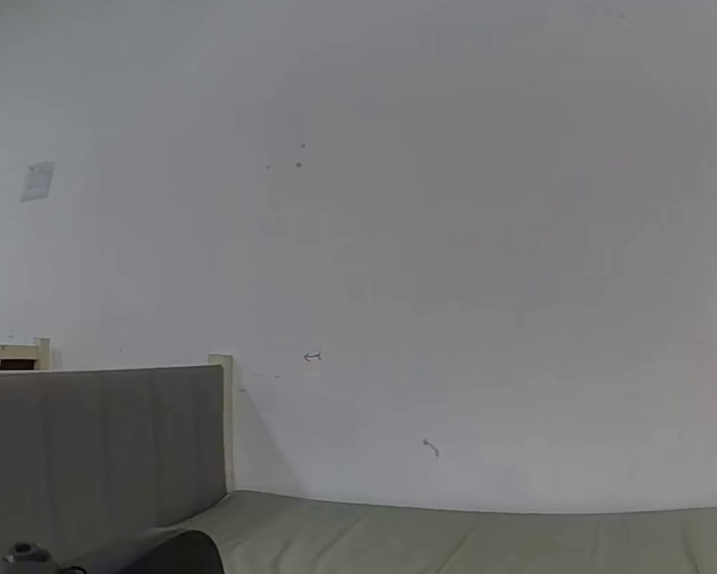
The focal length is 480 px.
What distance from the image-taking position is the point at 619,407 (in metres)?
1.051

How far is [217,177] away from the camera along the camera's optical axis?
1487 mm

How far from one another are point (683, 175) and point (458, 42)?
29.96 inches

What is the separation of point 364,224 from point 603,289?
658 mm

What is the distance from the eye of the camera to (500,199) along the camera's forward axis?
120.7 centimetres

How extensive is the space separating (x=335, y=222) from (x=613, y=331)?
0.798m

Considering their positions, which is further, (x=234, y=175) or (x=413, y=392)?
(x=234, y=175)

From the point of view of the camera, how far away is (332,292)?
131.9 centimetres

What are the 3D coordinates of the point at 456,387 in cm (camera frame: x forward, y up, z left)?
(118.6, -25.6, -24.3)

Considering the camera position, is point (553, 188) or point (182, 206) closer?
point (553, 188)

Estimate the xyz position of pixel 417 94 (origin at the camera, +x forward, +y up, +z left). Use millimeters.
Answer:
(1317, 552, -148)

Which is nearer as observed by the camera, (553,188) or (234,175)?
(553,188)

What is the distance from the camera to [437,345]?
3.983ft

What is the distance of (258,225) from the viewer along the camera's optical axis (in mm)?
1416

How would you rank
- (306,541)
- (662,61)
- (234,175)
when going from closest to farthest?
(306,541)
(662,61)
(234,175)

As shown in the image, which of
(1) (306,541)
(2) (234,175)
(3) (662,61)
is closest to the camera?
(1) (306,541)

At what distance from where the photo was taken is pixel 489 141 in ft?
4.054

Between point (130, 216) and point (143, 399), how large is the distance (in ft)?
2.662

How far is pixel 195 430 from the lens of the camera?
117.9 cm

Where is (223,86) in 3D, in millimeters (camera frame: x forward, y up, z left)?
(1541, 663, 486)

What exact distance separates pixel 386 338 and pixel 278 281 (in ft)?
1.159

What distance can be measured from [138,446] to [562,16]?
158.7 centimetres

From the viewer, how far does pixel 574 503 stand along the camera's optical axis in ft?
3.459
